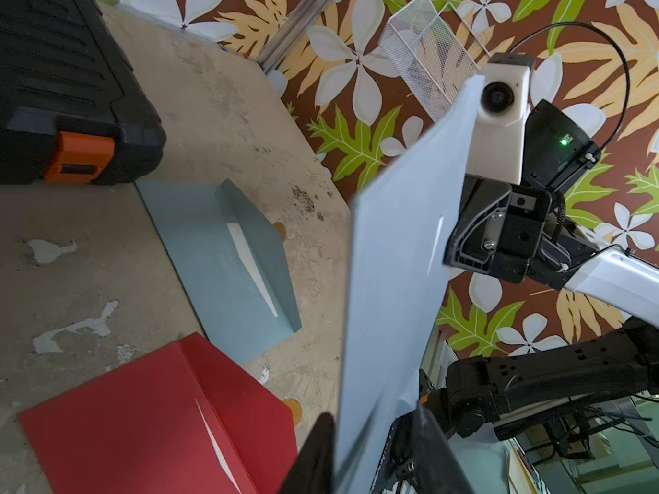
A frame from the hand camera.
Gripper needs to go left or right to reach the thin white strip at (235, 230)?

Left.

What distance is the thin white strip at (235, 230) from the camera at (centimetres)? No need to be exact.

About 43 cm.

